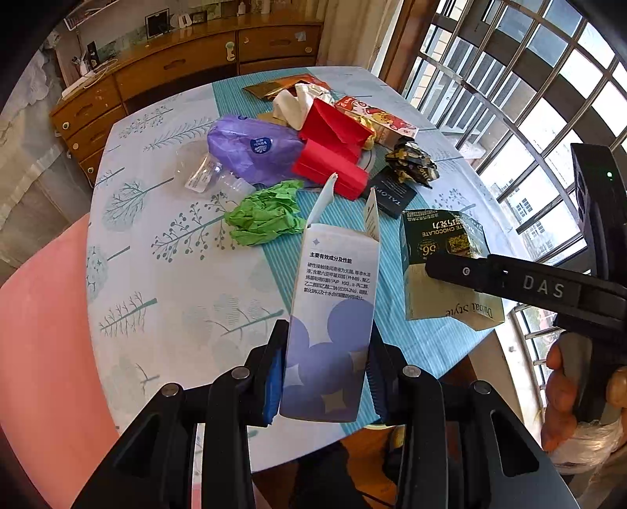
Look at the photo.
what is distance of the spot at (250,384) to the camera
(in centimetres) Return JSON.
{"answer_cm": 7.2}
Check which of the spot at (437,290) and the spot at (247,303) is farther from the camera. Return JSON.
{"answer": "spot at (247,303)"}
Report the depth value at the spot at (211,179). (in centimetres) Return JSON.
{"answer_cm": 25.9}
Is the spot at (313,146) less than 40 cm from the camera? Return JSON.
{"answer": true}
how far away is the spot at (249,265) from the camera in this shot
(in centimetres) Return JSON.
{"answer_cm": 24.3}
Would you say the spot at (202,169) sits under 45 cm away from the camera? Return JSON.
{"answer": true}
